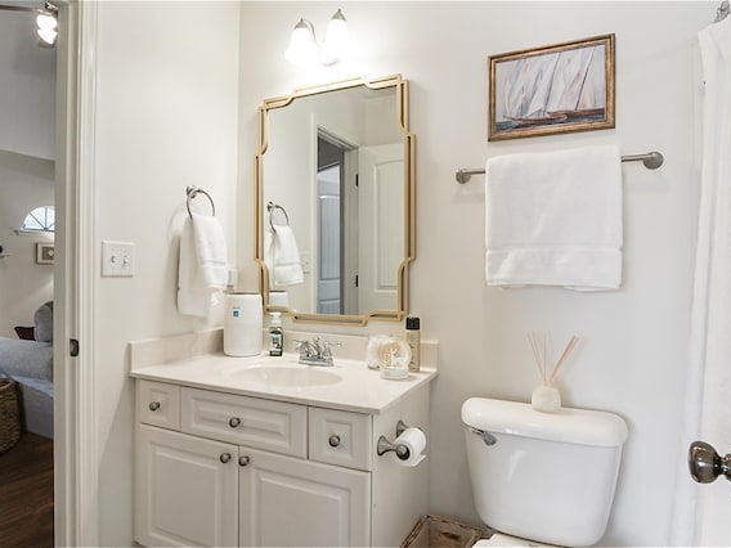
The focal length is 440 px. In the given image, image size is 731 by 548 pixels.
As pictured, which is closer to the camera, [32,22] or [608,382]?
[608,382]

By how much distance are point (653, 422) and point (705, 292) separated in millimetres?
434

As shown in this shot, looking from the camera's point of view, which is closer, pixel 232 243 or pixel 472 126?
pixel 472 126

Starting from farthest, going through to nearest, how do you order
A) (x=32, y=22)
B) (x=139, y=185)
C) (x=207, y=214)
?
(x=32, y=22), (x=207, y=214), (x=139, y=185)

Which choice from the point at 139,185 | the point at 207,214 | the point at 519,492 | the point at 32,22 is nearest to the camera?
the point at 519,492

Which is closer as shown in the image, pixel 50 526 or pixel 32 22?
pixel 50 526

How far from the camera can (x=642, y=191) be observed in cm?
131

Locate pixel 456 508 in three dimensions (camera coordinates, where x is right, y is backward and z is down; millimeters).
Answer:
(317, -1533, 821)

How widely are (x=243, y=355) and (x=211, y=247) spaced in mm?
446

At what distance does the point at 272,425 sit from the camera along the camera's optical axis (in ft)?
4.13

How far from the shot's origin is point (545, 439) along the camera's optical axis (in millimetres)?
1212

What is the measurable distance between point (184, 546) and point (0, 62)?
412 cm

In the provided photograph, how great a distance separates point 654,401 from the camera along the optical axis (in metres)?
1.29

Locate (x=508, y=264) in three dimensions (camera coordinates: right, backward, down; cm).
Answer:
(44, -135, -3)

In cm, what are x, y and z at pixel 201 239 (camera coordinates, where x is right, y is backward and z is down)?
(-60, -162, -13)

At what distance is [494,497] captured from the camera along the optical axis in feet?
4.17

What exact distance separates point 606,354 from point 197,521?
1365 millimetres

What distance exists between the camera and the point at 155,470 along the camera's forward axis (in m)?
1.44

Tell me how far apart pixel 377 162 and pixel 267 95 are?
64 centimetres

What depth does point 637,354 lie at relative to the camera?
4.32 ft

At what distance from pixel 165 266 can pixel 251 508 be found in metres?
0.89

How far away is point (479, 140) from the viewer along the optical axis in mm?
1522

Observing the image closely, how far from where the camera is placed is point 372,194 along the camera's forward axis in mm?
1671
